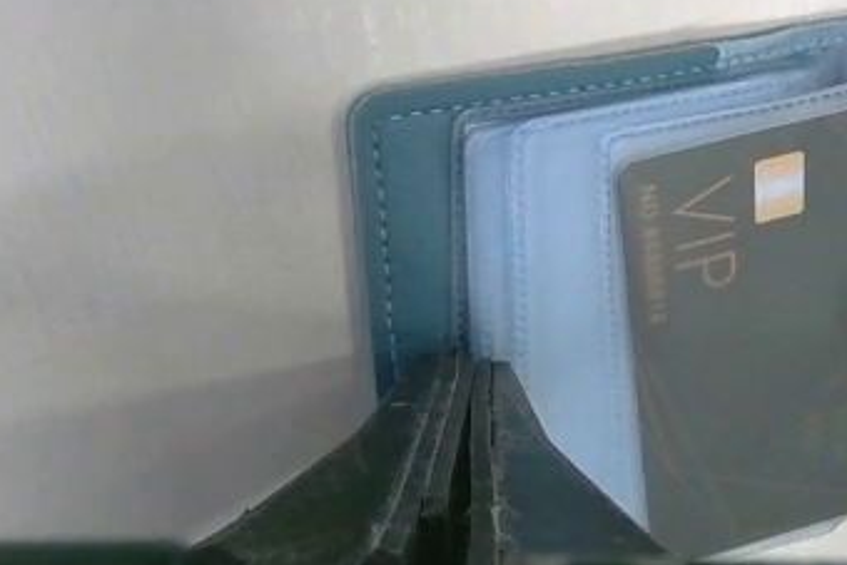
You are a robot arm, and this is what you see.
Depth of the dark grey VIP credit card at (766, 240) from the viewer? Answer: 0.157 m
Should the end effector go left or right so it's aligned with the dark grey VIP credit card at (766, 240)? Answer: right
